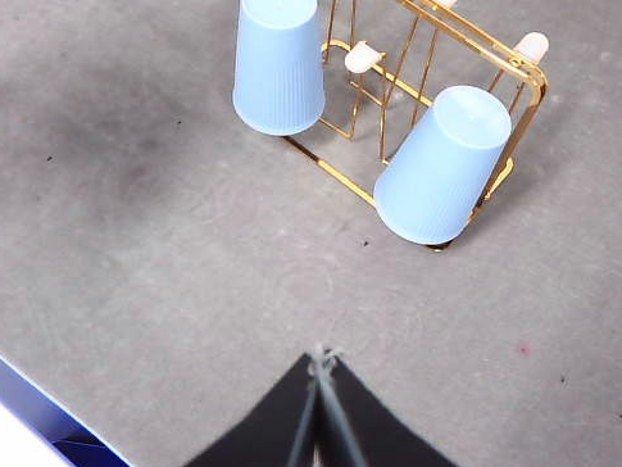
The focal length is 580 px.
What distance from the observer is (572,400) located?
1.497 ft

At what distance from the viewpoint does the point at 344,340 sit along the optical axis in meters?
0.474

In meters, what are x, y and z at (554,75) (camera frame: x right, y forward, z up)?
(0.250, 0.596, 0.162)

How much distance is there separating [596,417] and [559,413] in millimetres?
29

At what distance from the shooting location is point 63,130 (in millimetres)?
552

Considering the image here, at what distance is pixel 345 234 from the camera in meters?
0.515

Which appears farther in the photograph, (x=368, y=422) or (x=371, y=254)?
(x=371, y=254)

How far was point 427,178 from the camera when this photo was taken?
1.354 feet

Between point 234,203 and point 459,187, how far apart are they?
8.24 inches

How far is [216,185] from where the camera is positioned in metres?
0.533

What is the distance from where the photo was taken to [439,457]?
0.274 ft

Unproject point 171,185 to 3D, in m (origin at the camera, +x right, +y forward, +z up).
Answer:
(-0.127, 0.531, 0.044)

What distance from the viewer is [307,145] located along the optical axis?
1.819ft

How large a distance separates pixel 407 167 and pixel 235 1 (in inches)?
12.71

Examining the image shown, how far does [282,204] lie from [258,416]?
0.435 metres

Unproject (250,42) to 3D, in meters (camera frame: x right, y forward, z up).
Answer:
(-0.043, 0.425, 0.138)

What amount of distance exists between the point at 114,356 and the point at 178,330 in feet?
0.173

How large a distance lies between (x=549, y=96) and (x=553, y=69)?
0.036 meters

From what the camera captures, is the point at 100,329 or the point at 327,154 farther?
the point at 327,154

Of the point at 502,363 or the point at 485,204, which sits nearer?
the point at 502,363

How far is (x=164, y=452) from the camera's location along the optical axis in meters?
0.433

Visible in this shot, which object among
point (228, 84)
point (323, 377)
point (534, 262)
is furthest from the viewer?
point (228, 84)

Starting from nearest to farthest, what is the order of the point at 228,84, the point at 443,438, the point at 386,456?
the point at 386,456
the point at 443,438
the point at 228,84
